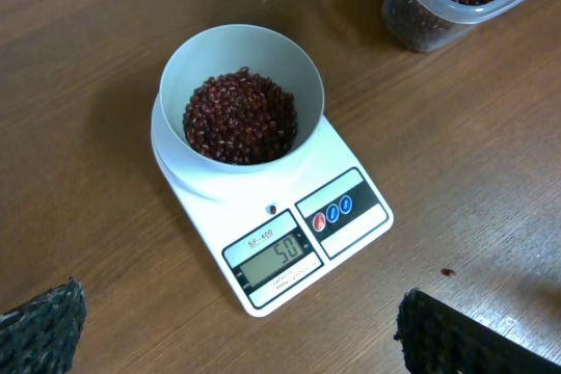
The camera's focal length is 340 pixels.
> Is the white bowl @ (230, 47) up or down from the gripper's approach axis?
Up
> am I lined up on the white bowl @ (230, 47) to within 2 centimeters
No
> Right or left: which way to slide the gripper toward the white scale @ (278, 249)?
Right
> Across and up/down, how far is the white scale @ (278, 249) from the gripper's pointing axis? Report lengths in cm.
2.6 centimeters right, then 9.6 centimeters down
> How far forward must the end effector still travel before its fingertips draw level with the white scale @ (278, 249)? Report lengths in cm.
15.6 centimeters
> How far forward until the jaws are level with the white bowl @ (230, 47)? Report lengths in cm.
22.8 centimeters
